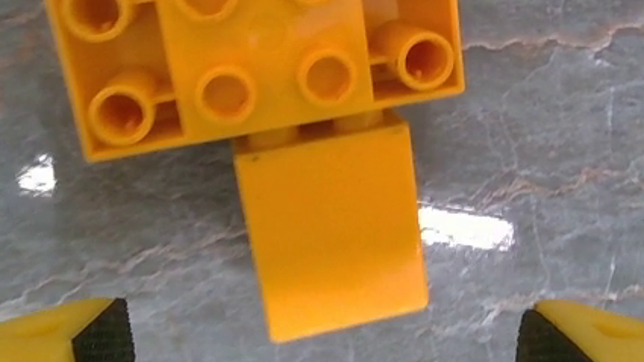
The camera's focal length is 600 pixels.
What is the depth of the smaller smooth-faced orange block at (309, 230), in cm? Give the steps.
True span ≈ 3.1 cm
Edges: (250, 242), (418, 210)
Apparent span = sqrt((418 - 250)^2 + (242 - 210)^2) = 171 px
Depth = focal length * true span / apparent span = 600 * 3.1 / 171 = 10.9 cm
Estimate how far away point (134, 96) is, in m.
0.09
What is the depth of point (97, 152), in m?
0.10
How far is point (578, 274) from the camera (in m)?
0.14
